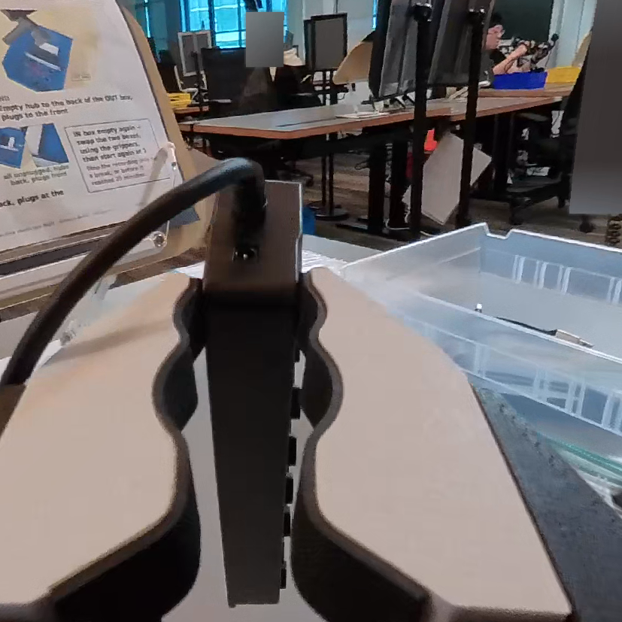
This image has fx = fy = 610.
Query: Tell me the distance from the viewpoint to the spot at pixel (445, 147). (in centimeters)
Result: 344.8
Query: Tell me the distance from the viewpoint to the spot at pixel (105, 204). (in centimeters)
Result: 46.2
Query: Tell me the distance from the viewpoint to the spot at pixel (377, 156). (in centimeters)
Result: 344.3
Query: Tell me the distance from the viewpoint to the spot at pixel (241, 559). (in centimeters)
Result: 16.8
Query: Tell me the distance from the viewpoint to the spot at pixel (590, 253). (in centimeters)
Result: 58.6
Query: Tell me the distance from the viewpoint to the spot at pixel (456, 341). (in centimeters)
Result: 46.1
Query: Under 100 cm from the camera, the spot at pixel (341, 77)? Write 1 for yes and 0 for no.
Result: 0
